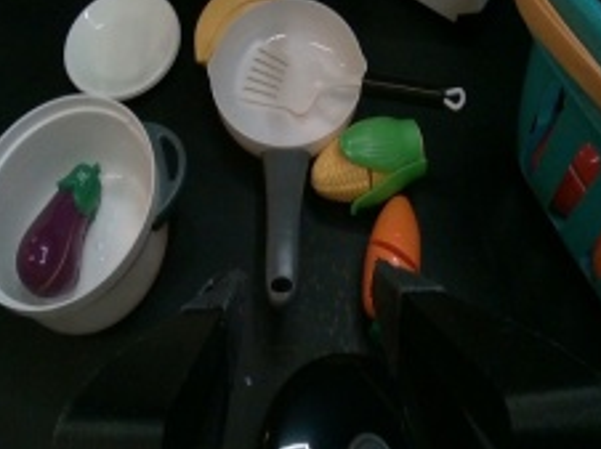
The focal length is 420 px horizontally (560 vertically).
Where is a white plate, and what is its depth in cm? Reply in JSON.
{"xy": [120, 38], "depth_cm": 38.0}
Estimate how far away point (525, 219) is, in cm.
30.7
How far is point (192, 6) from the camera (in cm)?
40.2
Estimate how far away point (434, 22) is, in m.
0.391
